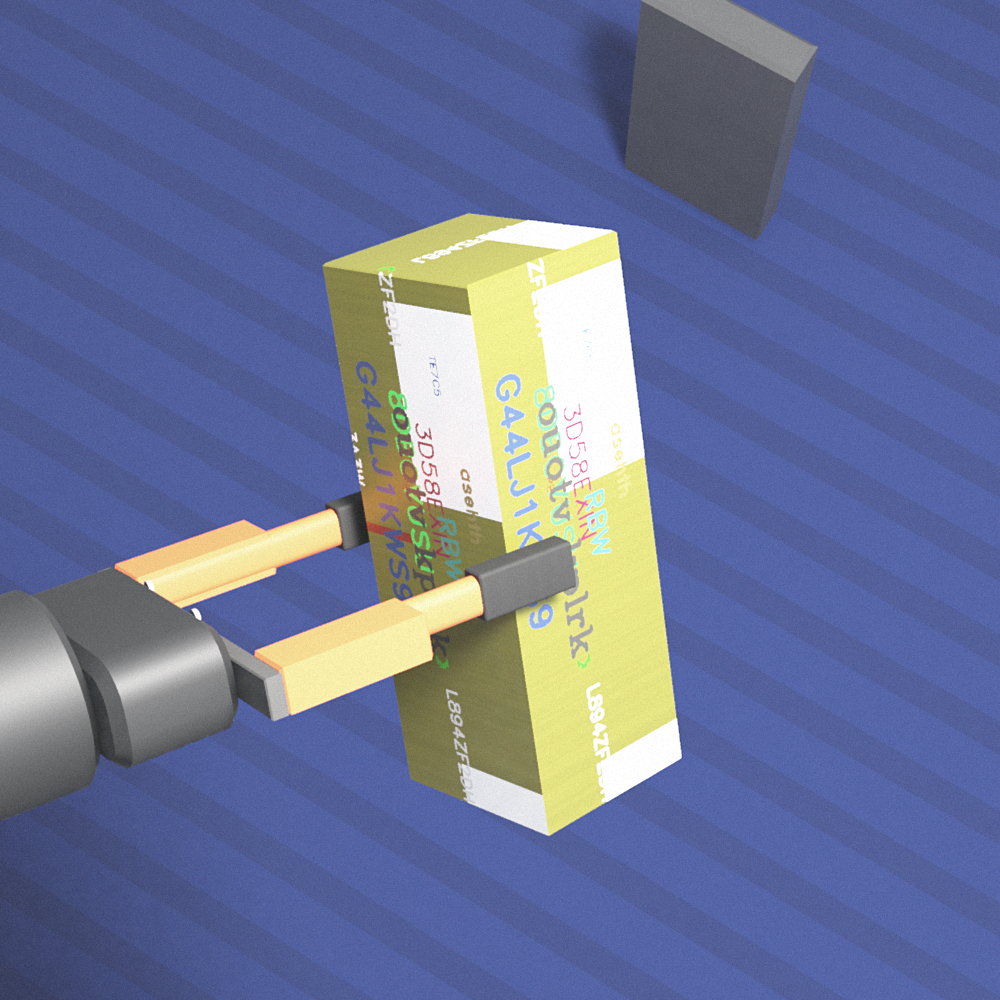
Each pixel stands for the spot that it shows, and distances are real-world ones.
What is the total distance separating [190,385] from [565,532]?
3.522ft

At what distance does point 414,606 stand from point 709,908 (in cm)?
99.8

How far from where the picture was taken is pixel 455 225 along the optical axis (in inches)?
29.53

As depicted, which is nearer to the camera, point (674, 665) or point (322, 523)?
point (322, 523)

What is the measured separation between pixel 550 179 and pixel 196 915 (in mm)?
648

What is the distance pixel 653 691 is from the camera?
764 mm

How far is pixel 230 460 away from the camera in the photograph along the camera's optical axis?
173.7 cm

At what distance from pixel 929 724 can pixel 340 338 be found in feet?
3.382

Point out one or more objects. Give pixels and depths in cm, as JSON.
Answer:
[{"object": "box", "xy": [496, 469], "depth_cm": 69.6}]

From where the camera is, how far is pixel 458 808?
1651 millimetres

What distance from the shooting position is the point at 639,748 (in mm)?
764

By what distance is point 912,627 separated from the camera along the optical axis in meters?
1.691

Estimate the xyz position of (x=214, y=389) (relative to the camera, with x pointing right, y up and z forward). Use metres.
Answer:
(-0.225, 0.087, 1.755)

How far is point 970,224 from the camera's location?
1.795 meters

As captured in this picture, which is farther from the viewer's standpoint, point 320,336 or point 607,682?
point 320,336

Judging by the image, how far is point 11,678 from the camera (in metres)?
0.638

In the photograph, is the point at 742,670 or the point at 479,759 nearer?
the point at 479,759

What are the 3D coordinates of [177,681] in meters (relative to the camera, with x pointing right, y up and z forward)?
(-0.094, -0.053, 0.648)
